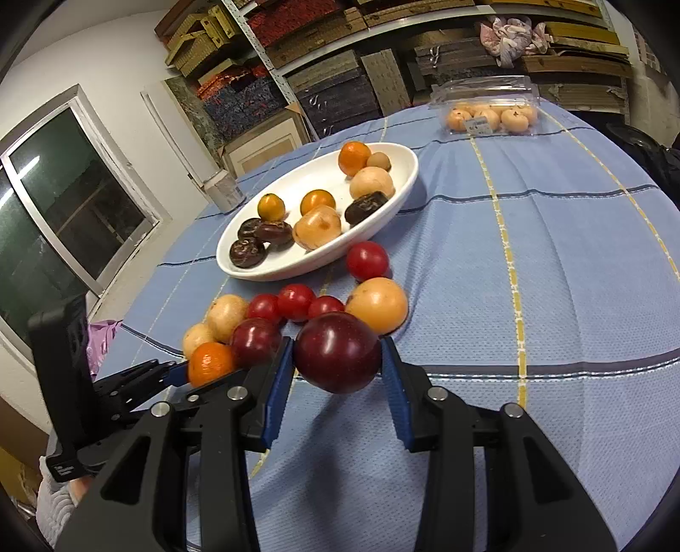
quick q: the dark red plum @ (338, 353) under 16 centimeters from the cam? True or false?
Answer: True.
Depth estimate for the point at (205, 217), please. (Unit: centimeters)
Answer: 58.4 centimeters, roughly.
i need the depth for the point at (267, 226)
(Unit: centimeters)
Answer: Looks like 26.4 centimeters.
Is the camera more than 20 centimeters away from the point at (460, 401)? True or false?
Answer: False.
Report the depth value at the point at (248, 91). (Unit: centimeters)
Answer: Looks like 121.0 centimeters.
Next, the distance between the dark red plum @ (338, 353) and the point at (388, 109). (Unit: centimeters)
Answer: Looks like 138.0 centimeters.
